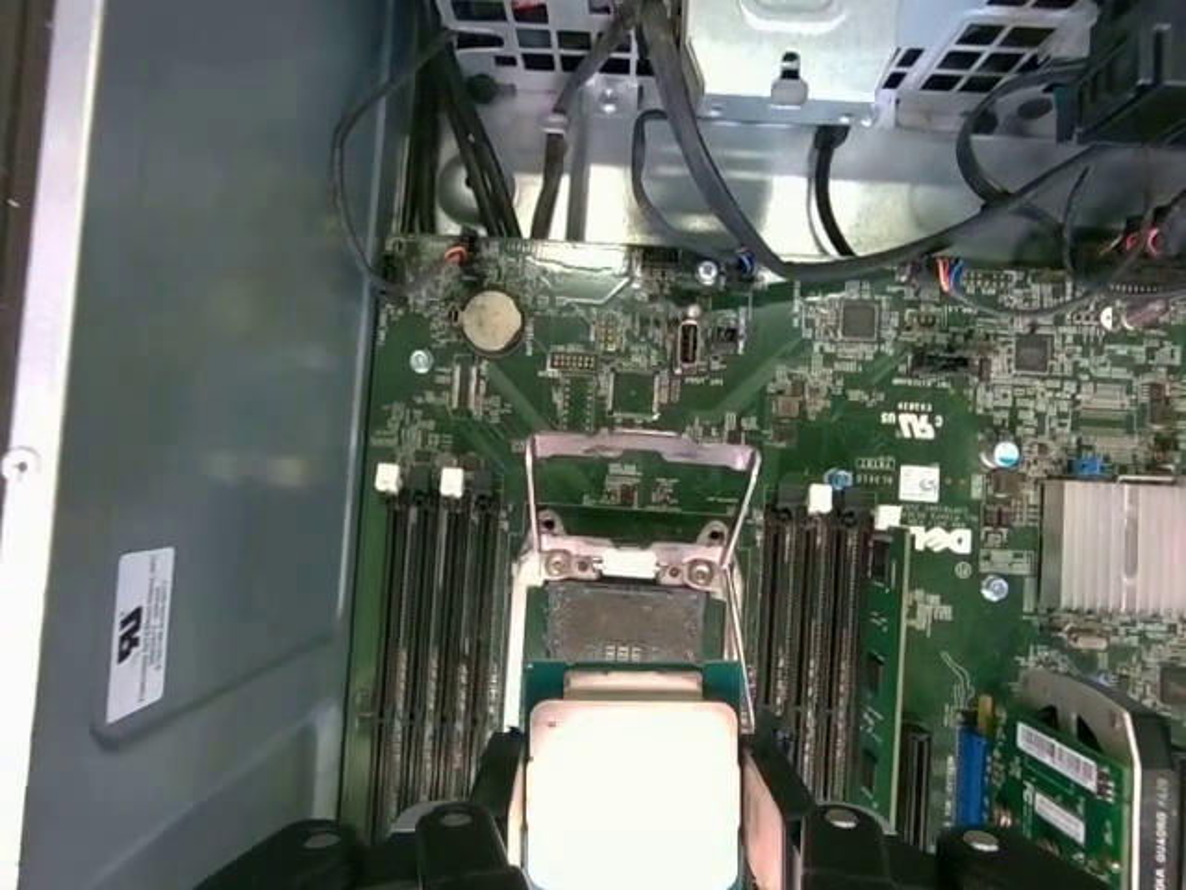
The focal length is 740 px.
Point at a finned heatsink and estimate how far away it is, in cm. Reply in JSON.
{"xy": [1112, 547], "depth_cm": 23.0}
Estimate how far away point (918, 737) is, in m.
0.230
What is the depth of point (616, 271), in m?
0.250
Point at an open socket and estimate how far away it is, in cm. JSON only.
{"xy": [619, 631], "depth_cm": 23.9}
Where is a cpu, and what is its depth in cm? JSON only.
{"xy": [630, 794], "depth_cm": 14.2}
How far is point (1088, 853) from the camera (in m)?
0.180
